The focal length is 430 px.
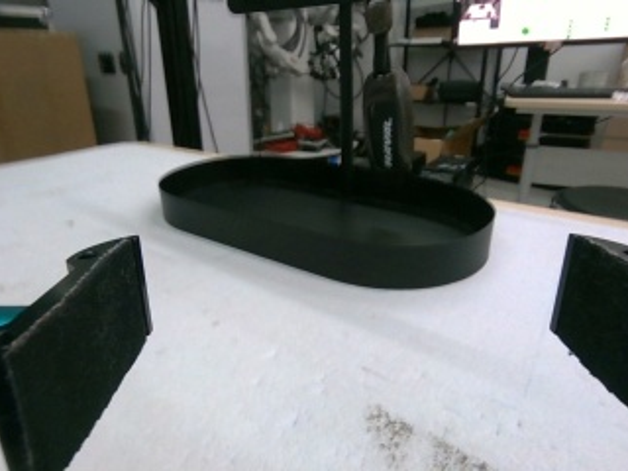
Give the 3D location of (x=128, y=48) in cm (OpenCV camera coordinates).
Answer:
(-58.2, -58.8, 131.5)

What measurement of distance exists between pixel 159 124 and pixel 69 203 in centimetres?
113.6

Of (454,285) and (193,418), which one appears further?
(454,285)

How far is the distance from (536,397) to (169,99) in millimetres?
1378

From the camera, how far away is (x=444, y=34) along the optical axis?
3107mm

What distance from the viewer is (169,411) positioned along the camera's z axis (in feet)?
0.567

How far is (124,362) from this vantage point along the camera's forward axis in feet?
0.261

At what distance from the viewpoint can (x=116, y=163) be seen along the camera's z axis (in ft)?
1.913

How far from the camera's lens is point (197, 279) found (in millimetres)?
271

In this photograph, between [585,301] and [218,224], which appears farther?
[218,224]

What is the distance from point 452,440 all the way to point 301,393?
0.062 m

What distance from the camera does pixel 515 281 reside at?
27.2cm

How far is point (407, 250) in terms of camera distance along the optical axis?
0.253m

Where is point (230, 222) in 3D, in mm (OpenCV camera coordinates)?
(-61, -9, 308)

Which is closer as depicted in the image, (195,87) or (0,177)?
(0,177)

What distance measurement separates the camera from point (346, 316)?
9.32 inches

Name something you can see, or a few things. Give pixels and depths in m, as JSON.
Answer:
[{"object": "tray", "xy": [360, 260], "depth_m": 0.260}]

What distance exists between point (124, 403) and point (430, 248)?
0.585ft
